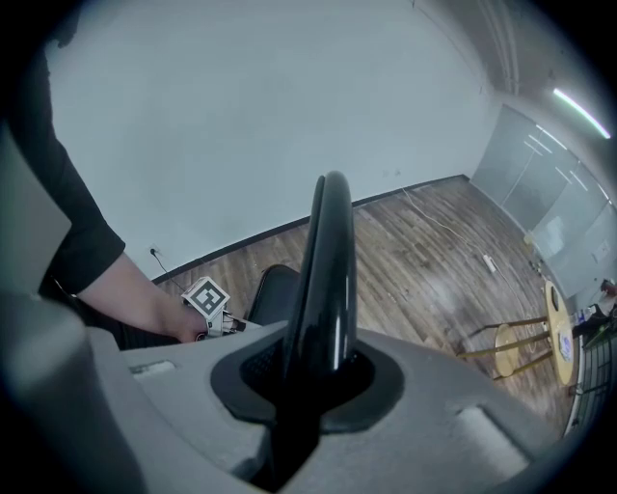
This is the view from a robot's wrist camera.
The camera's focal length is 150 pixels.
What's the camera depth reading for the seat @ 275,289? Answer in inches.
about 15.4 in
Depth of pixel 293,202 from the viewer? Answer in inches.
about 45.8 in
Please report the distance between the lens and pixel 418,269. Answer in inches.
about 42.9 in
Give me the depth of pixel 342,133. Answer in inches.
about 35.0 in
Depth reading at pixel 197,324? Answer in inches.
about 8.2 in
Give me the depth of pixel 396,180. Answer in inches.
about 61.2 in
